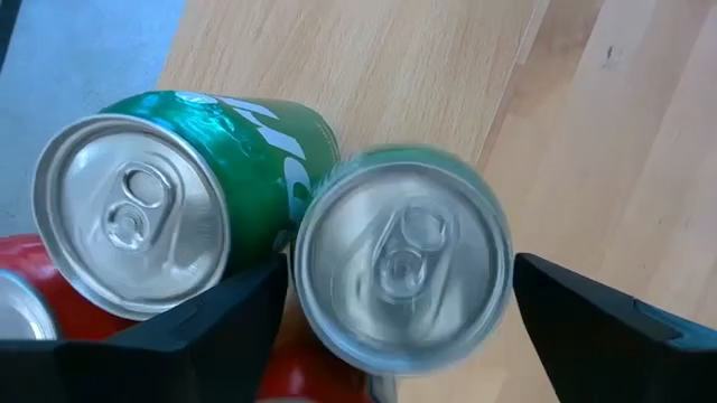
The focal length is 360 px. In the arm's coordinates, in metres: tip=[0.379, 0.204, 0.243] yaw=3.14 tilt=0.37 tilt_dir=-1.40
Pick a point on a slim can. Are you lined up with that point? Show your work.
Slim can: at (404, 253)
Spot straight below the gripper: (395, 268)
Gap right in the image ~ 0.003 m
Gap up in the image ~ 0.007 m
Image right, in the arm's axes = (cos(yaw), sin(yaw)) = (cos(3.14), sin(3.14)) = (-1.000, 0.002)
Image up, in the arm's axes = (-sin(yaw), cos(yaw)) = (-0.002, -1.000)
Move = gap right * image right + gap up * image up = 0.003 * (-1.000, 0.002) + 0.007 * (-0.002, -1.000) = (-0.003, -0.007) m
Goal = tip + move = (0.379, 0.204) + (-0.003, -0.007) = (0.376, 0.197) m
Length of the move = sqrt((-0.003)**2 + (-0.007)**2) = 0.008 m
Lined up (within 0.02 m)? 0.008 < 0.02, so yes
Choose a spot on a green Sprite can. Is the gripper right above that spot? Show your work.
Green Sprite can: at (177, 177)
Spot straight below the gripper: (395, 268)
Gap right in the image ~ -0.055 m
Gap up in the image ~ 0.026 m
Image right, in the arm's axes = (cos(yaw), sin(yaw)) = (cos(3.14), sin(3.14)) = (-1.000, 0.002)
Image up, in the arm's axes = (-sin(yaw), cos(yaw)) = (-0.002, -1.000)
Move = gap right * image right + gap up * image up = -0.055 * (-1.000, 0.002) + 0.026 * (-0.002, -1.000) = (0.055, -0.026) m
Goal = tip + move = (0.379, 0.204) + (0.055, -0.026) = (0.434, 0.178) m
Length of the move = sqrt(0.055**2 + (-0.026)**2) = 0.061 m
Lined up (within 0.02 m)? 0.061 >= 0.02, so no
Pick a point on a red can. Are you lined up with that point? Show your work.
Red can: at (83, 322)
Spot straight below the gripper: (395, 268)
Gap right in the image ~ -0.091 m
Gap up in the image ~ -0.015 m
Image right, in the arm's axes = (cos(yaw), sin(yaw)) = (cos(3.14), sin(3.14)) = (-1.000, 0.002)
Image up, in the arm's axes = (-sin(yaw), cos(yaw)) = (-0.002, -1.000)
Move = gap right * image right + gap up * image up = -0.091 * (-1.000, 0.002) + (-0.015) * (-0.002, -1.000) = (0.091, 0.015) m
Goal = tip + move = (0.379, 0.204) + (0.091, 0.015) = (0.470, 0.219) m
Length of the move = sqrt(0.091**2 + 0.015**2) = 0.092 m
Lined up (within 0.02 m)? 0.092 >= 0.02, so no
